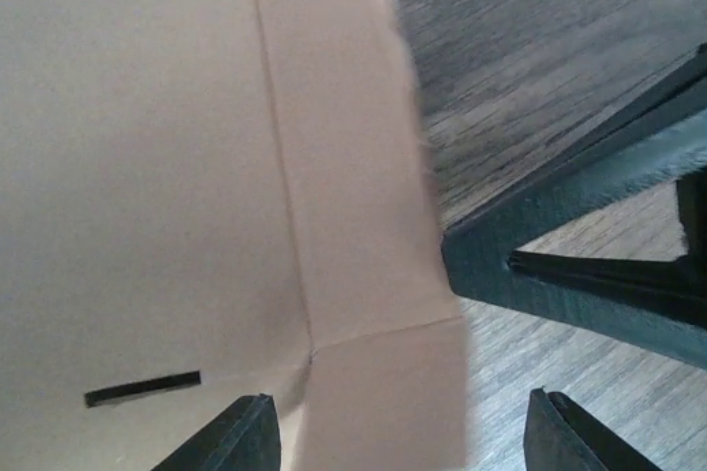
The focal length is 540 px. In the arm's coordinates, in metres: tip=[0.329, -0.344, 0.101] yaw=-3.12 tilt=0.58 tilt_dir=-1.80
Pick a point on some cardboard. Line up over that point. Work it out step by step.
Cardboard: at (198, 194)
Where the gripper would land: (361, 365)
Offset right in the picture ~ -0.056 m
Offset up in the picture ~ 0.058 m
Picture right, in the arm's axes = (cos(yaw), sin(yaw)) = (cos(-3.12), sin(-3.12)) = (-1.000, -0.022)
Picture up, in the arm's axes = (-sin(yaw), cos(yaw)) = (0.022, -1.000)
Move = offset right * picture right + offset up * picture up = -0.056 * (-1.000, -0.022) + 0.058 * (0.022, -1.000) = (0.057, -0.057) m
New position = tip + move = (0.329, -0.344) + (0.057, -0.057) = (0.386, -0.401) m
Length of the move = sqrt(0.057**2 + (-0.057)**2) = 0.081 m
Lined up before the move (within 0.02 m)? 0.081 >= 0.02, so no
